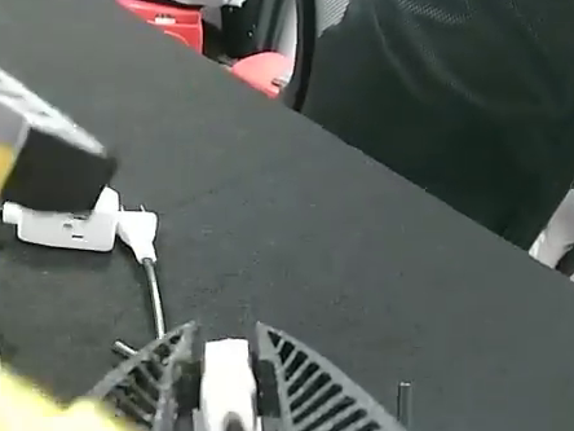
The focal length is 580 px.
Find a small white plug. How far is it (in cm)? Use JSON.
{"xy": [223, 395], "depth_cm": 11.9}
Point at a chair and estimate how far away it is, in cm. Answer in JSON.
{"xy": [473, 104], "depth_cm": 58.8}
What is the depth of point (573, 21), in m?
0.508
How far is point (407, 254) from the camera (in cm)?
38.6
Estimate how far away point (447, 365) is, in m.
0.313
